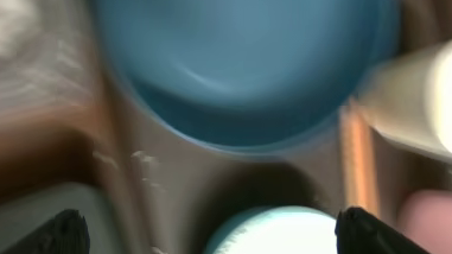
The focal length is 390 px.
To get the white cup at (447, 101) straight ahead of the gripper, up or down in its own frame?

Down

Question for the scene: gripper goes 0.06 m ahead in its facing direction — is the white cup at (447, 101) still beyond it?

Yes

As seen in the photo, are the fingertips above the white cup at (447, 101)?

No

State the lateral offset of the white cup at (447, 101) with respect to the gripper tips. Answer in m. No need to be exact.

0.15 m to the right

